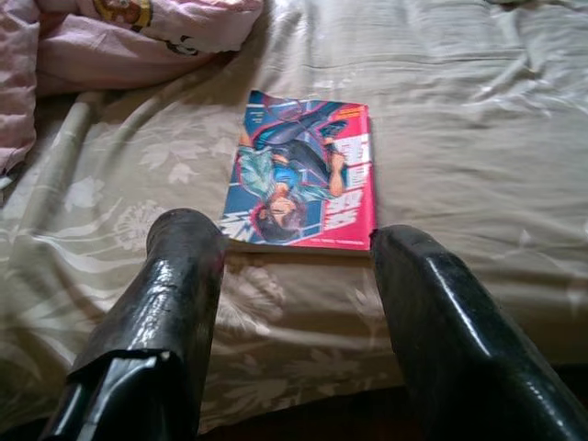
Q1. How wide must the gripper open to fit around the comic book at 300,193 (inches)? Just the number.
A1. 5.9

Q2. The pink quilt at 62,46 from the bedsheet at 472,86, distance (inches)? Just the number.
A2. 20.4

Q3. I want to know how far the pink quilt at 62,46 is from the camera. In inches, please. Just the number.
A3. 16.8

